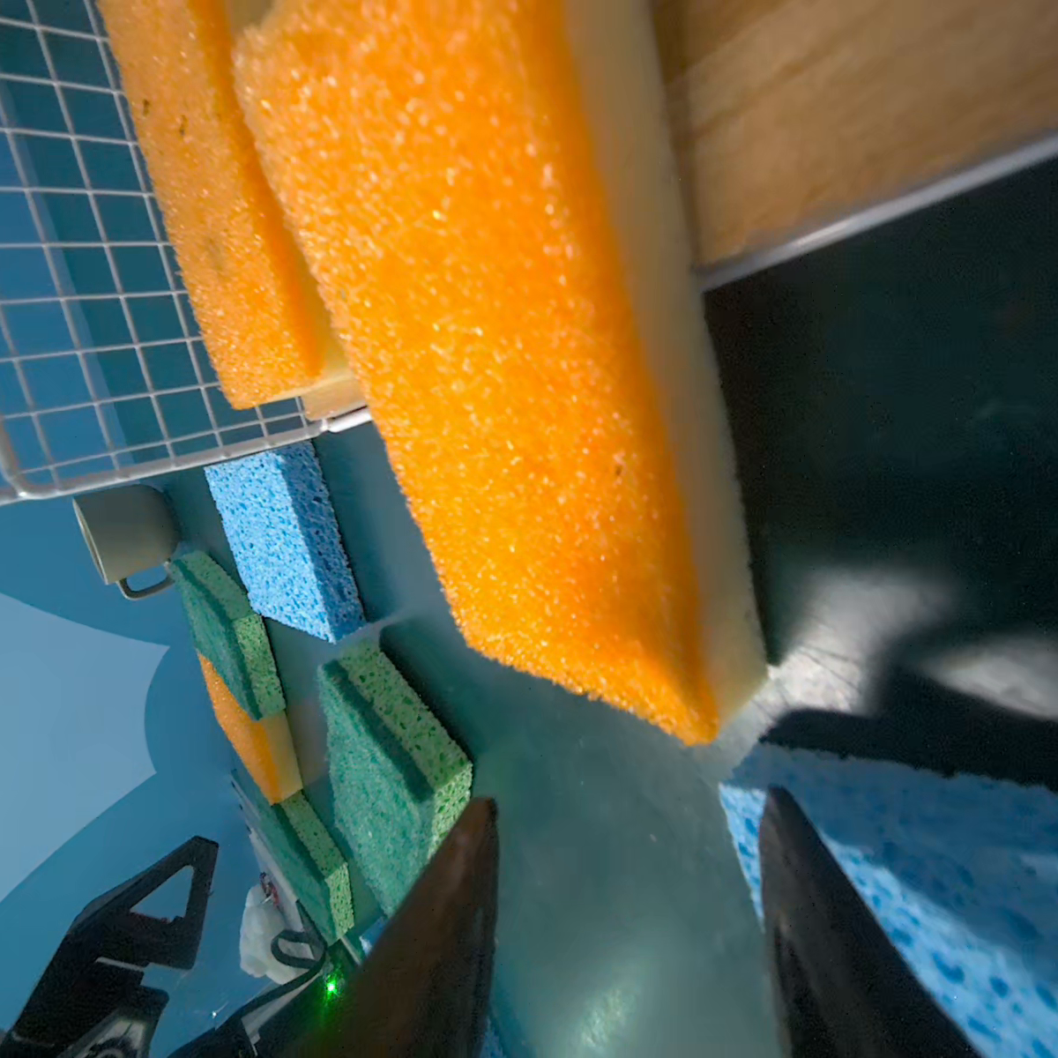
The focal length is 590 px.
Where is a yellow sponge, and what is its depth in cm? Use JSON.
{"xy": [273, 350], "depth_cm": 14.2}
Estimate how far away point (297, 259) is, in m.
0.130
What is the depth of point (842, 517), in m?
0.092
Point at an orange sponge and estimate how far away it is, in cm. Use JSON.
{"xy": [462, 141], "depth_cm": 7.4}
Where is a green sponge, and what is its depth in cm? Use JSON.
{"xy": [227, 629], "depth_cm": 34.8}
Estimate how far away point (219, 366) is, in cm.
17.0
